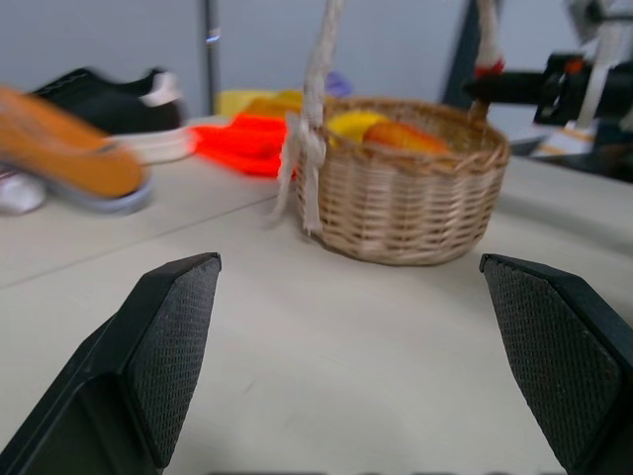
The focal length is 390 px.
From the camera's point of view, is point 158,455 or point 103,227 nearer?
point 158,455

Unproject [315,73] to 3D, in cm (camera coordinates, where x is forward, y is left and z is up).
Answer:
(29.4, 0.3, 12.6)

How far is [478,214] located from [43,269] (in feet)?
1.144

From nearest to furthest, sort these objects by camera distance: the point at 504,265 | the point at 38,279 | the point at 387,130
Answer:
the point at 504,265, the point at 38,279, the point at 387,130

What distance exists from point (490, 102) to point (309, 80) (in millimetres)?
187

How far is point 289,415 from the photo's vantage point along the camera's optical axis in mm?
195

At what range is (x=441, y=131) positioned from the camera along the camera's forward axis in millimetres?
416

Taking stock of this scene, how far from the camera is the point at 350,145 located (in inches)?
11.93

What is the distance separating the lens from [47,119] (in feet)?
1.289

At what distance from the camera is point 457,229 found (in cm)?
32.0

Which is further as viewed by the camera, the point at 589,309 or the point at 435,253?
the point at 435,253

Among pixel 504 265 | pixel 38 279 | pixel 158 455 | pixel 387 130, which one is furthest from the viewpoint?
pixel 387 130

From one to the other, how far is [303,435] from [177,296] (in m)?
0.142

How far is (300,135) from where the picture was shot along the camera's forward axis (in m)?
0.312

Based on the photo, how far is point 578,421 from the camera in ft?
0.215

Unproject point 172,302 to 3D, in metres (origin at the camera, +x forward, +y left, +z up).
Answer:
(0.071, 0.027, -0.011)

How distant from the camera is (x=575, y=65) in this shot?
30.3 cm

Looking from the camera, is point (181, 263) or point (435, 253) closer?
point (181, 263)

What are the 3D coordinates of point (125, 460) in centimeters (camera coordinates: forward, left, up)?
(6.0, 3.0, -3.5)

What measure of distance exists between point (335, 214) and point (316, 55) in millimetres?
122

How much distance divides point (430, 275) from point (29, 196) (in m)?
0.380

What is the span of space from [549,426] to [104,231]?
14.71 inches

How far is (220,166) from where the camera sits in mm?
530
